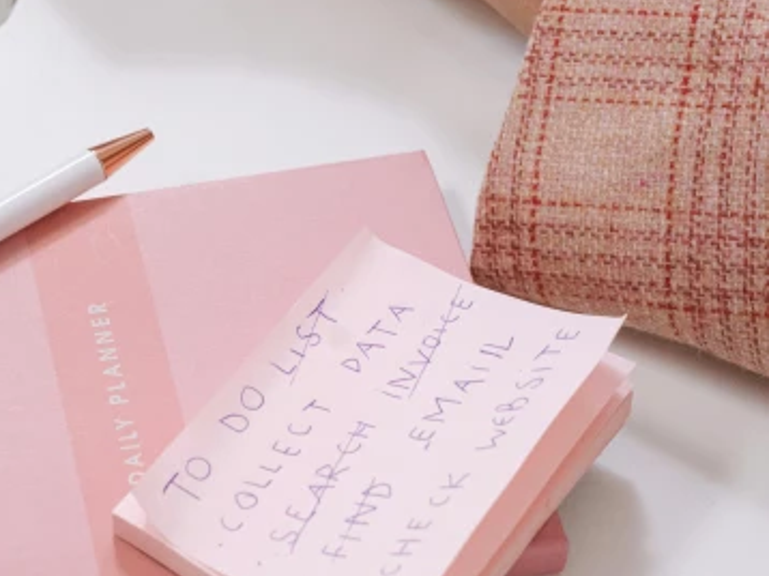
I'm wondering whether the handwritten note at pixel <368, 433> is less wide than 5 cm.
[A] Yes [B] No
Answer:
B
Depth to the pink book cover at pixel <46, 418>, please.
[A] 35 cm [B] 21 cm [C] 56 cm
Answer:
C
What's the depth of the handwritten note at pixel <368, 433> in this frame?
[A] 106 cm [B] 15 cm [C] 56 cm [D] 29 cm
Answer:
C
